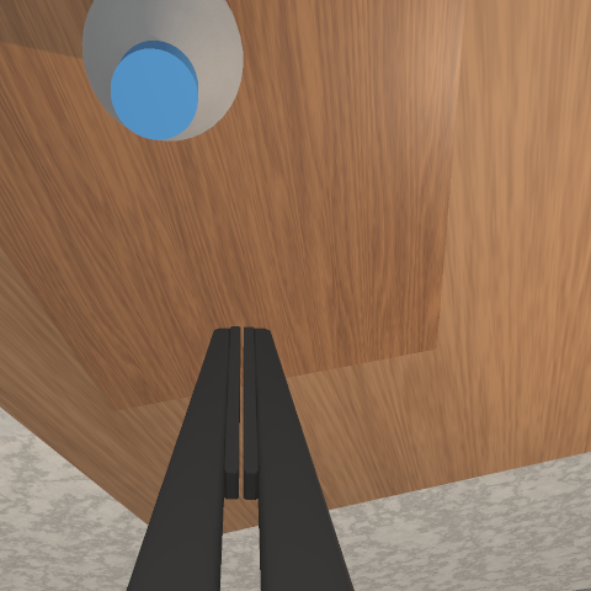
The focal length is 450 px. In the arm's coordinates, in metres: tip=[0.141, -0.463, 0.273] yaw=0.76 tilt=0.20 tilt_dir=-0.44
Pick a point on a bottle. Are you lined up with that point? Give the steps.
Bottle: pixel (161, 69)
Going straight down, the gripper lands at: (216, 68)
Offset right in the picture ≈ -0.021 m
Offset up in the picture ≈ 0.038 m
Picture right, in the arm's axes = (cos(yaw), sin(yaw)) = (cos(0.76), sin(0.76)) = (0.725, 0.689)
Picture up, in the arm's axes = (-sin(yaw), cos(yaw)) = (-0.689, 0.725)
Move = offset right × picture right + offset up × picture up = -0.021 × (0.725, 0.689) + 0.038 × (-0.689, 0.725) = (-0.041, 0.013) m
Goal = tip + move = (0.141, -0.463) + (-0.041, 0.013) = (0.100, -0.450) m
Distance to move = √((-0.041)² + 0.013²) = 0.043 m
Lined up (within 0.02 m)? 0.043 ≥ 0.02, so no
